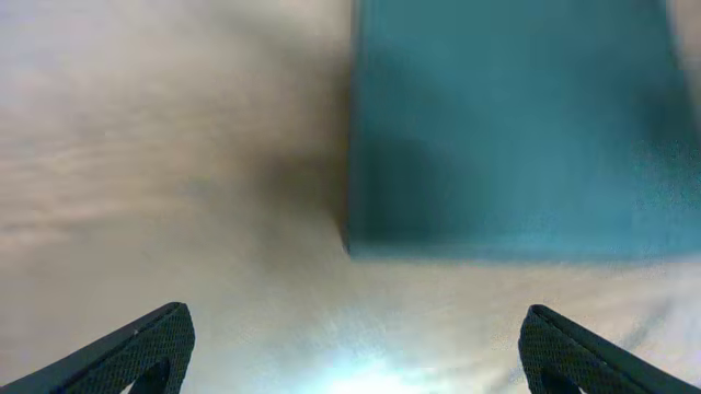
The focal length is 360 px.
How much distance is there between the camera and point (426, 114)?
19.2 centimetres

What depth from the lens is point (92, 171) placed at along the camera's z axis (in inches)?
10.04

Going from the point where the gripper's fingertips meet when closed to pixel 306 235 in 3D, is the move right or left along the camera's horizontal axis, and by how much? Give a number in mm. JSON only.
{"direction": "left", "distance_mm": 33}

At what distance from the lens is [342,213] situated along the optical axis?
261mm

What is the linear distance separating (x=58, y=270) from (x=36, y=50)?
17.7 cm

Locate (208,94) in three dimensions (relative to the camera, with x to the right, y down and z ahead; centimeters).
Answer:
(-11.3, -8.0, 27.7)

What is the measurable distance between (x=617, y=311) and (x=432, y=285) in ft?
0.454

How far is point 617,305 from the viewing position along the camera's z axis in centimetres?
25.8

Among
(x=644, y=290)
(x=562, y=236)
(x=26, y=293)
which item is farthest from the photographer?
(x=644, y=290)

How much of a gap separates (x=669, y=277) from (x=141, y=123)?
1.364 ft

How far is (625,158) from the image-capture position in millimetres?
194

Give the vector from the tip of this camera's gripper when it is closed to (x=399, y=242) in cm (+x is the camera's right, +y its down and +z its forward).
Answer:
(2.3, -1.2, 7.9)

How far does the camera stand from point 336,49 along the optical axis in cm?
29.4

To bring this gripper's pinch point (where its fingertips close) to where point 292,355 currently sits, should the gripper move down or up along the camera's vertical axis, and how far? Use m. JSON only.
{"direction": "down", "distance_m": 0.071}

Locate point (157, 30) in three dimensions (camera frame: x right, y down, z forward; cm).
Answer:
(-16.0, -13.7, 28.8)

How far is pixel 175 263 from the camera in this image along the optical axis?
24.4 cm

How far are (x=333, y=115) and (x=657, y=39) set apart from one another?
21.5cm

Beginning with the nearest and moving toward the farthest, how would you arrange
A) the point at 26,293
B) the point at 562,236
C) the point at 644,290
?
the point at 562,236 → the point at 26,293 → the point at 644,290

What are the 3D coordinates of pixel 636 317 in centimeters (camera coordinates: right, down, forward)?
(20.7, 8.8, 25.6)

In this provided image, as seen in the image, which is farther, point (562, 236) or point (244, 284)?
point (244, 284)

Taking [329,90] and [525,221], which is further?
[329,90]

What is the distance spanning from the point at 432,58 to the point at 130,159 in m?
0.222

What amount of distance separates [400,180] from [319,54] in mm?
163

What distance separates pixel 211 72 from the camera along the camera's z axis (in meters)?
0.282

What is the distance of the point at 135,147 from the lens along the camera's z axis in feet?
0.859

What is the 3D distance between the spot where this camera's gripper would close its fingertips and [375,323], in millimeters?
158
